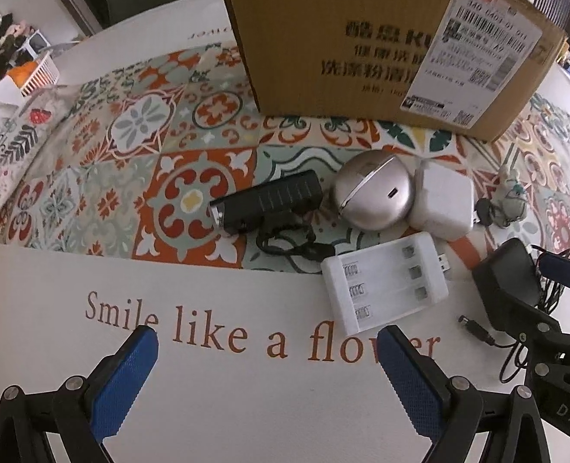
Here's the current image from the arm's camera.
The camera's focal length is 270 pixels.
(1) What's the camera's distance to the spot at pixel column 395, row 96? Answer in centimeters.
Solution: 18.0cm
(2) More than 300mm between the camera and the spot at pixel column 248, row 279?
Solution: No
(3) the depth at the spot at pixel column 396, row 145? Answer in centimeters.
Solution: 20.1cm
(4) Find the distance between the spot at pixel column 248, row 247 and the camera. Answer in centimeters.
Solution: 18.2cm
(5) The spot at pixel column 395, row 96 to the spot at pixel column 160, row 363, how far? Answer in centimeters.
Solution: 27.1cm
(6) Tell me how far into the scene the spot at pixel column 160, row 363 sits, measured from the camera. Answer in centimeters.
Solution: 15.9cm
